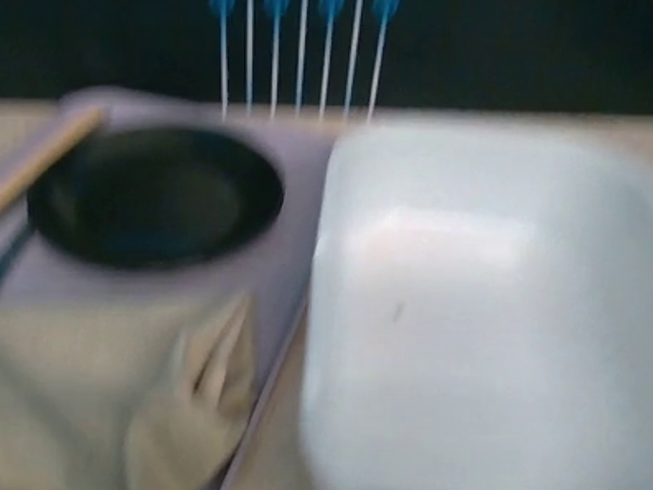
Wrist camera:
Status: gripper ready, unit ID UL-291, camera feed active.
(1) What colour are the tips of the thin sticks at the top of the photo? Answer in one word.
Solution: Blue
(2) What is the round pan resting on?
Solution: A pale purple surface
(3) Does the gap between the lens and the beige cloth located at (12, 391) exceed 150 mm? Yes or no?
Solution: Yes.
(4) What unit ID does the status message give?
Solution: The unit ID given is UL-291.
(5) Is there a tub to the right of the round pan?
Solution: Yes, there is a tub to the right of the round pan.
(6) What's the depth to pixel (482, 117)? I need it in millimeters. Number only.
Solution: 507
